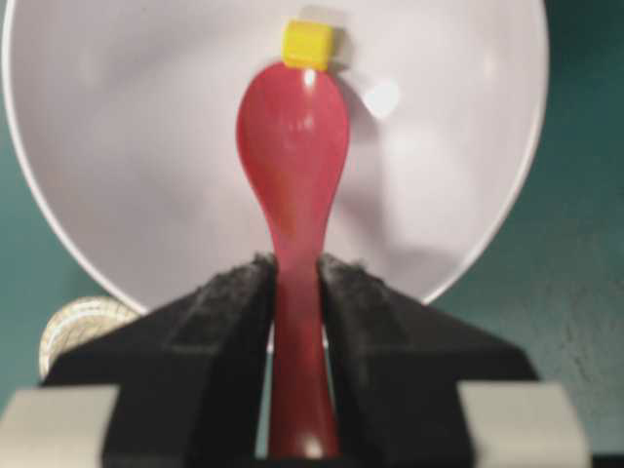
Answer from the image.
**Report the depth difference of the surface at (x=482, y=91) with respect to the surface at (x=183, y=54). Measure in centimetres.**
-4.1 cm

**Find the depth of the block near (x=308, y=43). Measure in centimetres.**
19.8 cm

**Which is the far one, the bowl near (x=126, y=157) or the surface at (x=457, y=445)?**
the bowl near (x=126, y=157)

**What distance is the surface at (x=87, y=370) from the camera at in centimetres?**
8.1 cm

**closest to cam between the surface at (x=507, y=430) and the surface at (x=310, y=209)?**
the surface at (x=507, y=430)

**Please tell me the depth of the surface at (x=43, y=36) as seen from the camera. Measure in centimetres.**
19.0 cm

